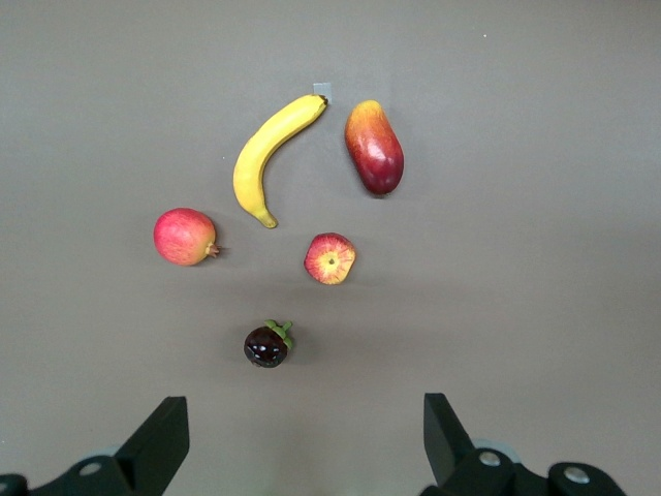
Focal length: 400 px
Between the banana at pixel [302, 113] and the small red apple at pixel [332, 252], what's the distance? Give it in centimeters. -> approx 18.3 cm
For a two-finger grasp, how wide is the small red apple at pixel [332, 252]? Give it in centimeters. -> It's about 5.9 cm across.
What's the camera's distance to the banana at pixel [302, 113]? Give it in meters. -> The banana at pixel [302, 113] sits about 0.513 m away.
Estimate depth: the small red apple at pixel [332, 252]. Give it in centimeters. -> I'd estimate 52.0 cm.
